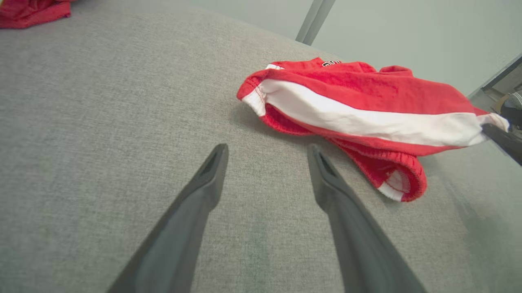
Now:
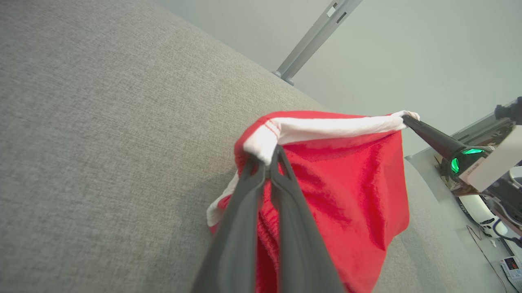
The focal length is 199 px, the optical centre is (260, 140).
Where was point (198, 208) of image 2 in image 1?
[243, 113]
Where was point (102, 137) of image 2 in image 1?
[174, 77]
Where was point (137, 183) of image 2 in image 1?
[201, 98]
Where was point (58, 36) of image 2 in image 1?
[130, 26]
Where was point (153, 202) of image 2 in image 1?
[214, 108]
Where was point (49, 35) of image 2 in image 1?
[125, 26]
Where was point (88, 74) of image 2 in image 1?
[155, 45]
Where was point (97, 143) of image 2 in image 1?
[172, 80]
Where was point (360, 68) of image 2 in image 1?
[376, 20]
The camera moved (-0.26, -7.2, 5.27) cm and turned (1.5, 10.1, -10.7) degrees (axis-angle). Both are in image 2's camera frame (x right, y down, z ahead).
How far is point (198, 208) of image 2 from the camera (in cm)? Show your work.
Same point in image 1: (243, 113)
Lens distortion: small
With the camera's turn undone = (243, 113) rotated by (-1.5, -10.1, 10.7) degrees = (212, 111)
Shift in y = 111 - 208 = -97 px
Pixels from centre = 111 - 140 = -29 px
Depth = (focal length × move down - pixels from centre × move ahead) / shift = (199 × (-7.2) - (-29) × 5.27) / (-97) = (-1432.8 - (-152.83)) / (-97) = -1279.97 / (-97) = 13.2 cm
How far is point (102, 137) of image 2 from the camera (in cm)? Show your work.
Same point in image 1: (174, 77)
Lens distortion: small
With the camera's turn undone = (174, 77) rotated by (-1.5, -10.1, 10.7) degrees = (144, 58)
Shift in y = 58 - 137 = -79 px
Pixels from centre = 58 - 140 = -82 px
Depth = (focal length × move down - pixels from centre × move ahead) / shift = (199 × (-7.2) - (-82) × 5.27) / (-79) = (-1432.8 - (-432.14)) / (-79) = -1000.66 / (-79) = 12.7 cm
